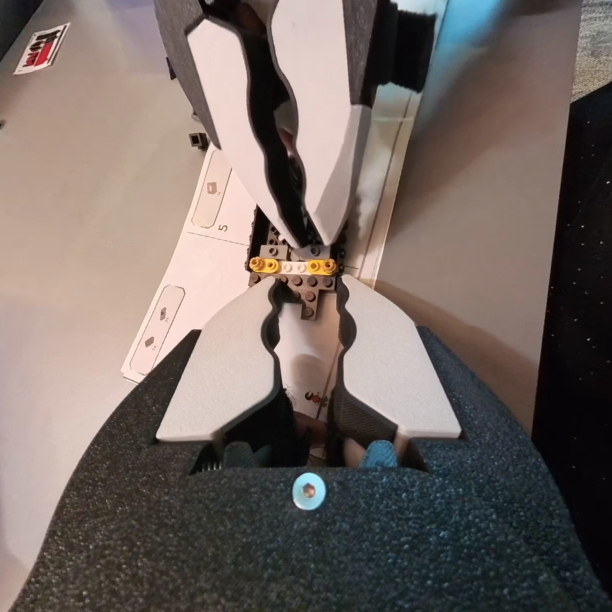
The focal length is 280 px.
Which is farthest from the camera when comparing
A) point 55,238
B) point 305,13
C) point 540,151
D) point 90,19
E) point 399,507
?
point 90,19

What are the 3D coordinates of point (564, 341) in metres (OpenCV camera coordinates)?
(0.112, 0.015, 0.119)

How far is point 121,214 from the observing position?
0.20 metres

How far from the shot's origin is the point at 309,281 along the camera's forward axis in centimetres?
14.5

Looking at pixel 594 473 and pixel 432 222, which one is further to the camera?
pixel 432 222

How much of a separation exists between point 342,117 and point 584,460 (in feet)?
0.51

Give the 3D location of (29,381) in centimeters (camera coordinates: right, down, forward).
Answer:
(-17.8, 4.8, 18.3)

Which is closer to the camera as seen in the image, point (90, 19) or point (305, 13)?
point (305, 13)

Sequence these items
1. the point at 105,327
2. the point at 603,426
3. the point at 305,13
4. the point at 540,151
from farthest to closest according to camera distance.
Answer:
the point at 105,327
the point at 540,151
the point at 603,426
the point at 305,13

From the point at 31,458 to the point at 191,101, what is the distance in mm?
215

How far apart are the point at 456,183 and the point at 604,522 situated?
6.07 inches

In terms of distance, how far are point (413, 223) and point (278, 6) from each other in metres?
0.10

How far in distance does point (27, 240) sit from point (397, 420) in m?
0.30

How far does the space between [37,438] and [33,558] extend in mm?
59

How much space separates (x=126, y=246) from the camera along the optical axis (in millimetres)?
194

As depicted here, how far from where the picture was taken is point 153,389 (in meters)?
0.07

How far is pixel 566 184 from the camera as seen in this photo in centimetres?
13.6

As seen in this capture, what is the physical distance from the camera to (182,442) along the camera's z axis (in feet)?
0.21

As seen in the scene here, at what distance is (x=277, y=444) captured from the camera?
13.3cm

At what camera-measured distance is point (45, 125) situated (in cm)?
25.8

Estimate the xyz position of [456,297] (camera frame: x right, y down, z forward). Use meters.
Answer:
(0.073, -0.005, 0.133)

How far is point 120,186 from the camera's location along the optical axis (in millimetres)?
211
